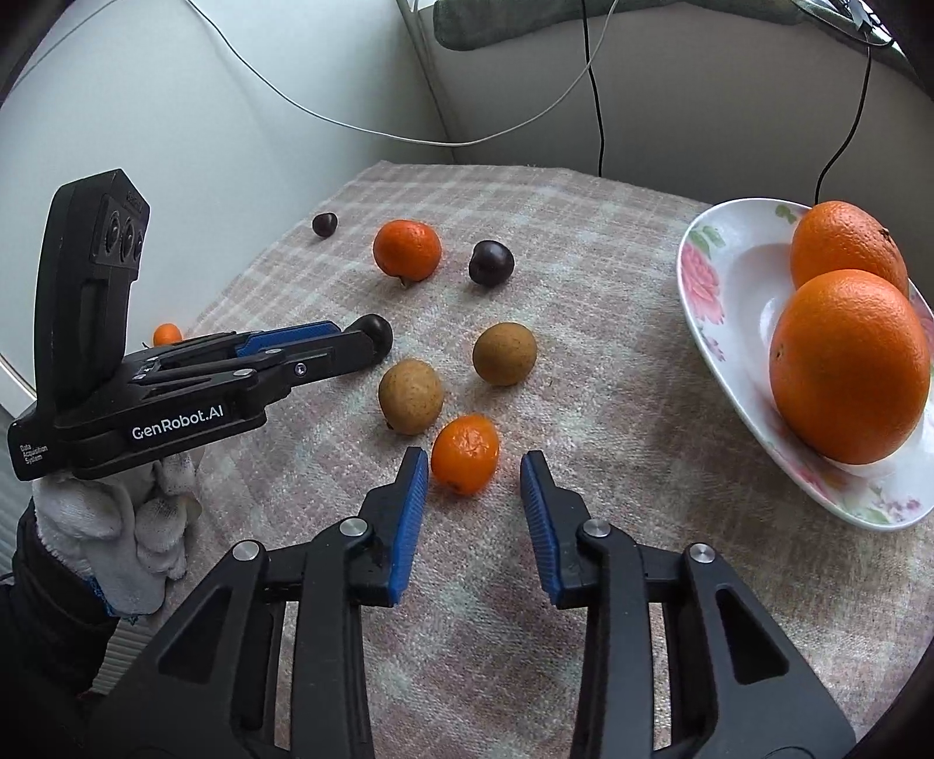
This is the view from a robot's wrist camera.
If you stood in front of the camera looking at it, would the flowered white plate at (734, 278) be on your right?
no
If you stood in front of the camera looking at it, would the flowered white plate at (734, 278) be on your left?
yes
